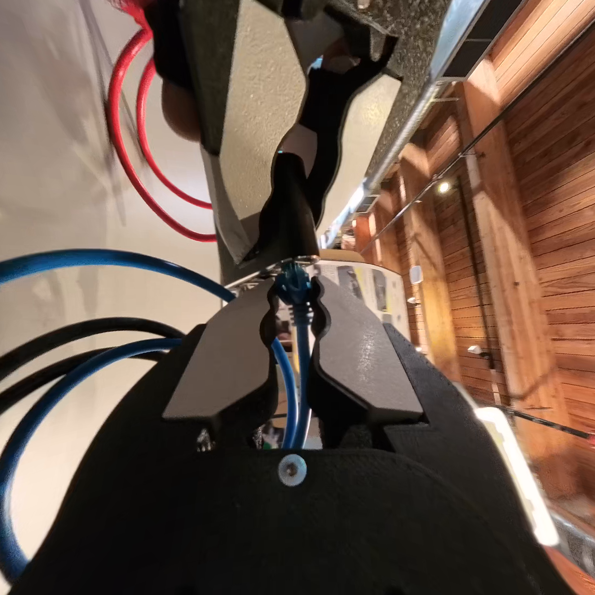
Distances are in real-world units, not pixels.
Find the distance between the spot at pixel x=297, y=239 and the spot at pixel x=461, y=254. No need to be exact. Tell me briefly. I'd say 3.9 metres.
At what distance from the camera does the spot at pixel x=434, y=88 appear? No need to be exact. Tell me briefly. Estimated at 2.6 metres.
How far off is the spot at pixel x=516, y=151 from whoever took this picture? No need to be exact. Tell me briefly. Close to 2.5 metres.
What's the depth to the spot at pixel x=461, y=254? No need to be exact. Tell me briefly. Its depth is about 3.3 metres.
